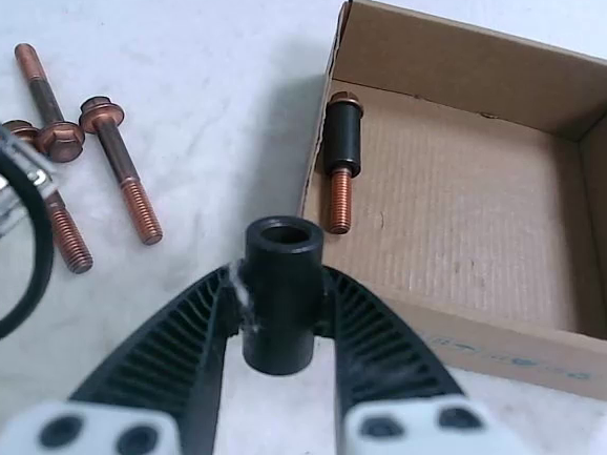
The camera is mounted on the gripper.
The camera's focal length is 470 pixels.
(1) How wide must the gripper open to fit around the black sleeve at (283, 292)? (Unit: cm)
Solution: Roughly 2.2 cm.
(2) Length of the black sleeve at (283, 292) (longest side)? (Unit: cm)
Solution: Roughly 4.1 cm.
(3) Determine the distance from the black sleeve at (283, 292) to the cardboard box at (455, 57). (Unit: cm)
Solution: Roughly 18.1 cm.
